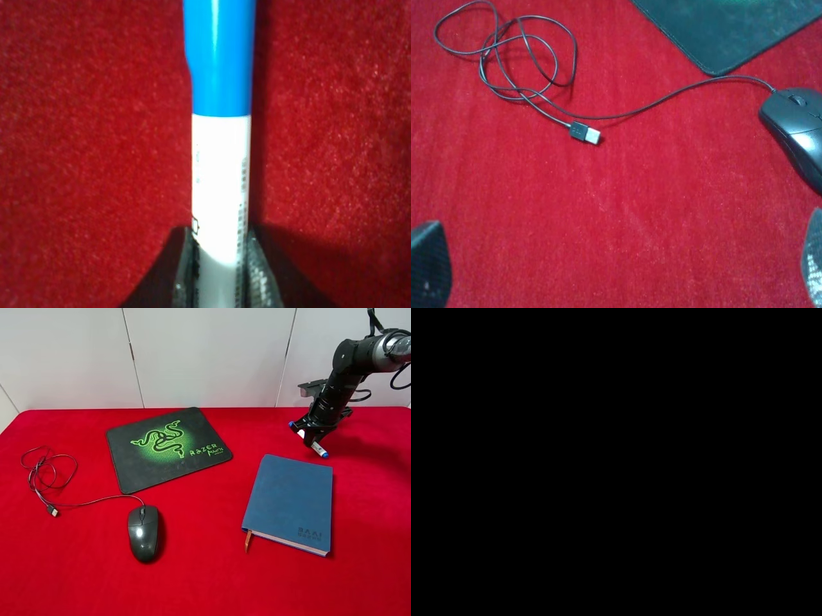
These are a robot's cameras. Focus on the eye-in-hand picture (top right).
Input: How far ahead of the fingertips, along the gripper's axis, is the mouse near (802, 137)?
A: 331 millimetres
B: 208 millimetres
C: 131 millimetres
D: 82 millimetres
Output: B
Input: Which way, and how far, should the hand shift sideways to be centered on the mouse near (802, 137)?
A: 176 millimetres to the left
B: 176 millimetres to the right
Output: B
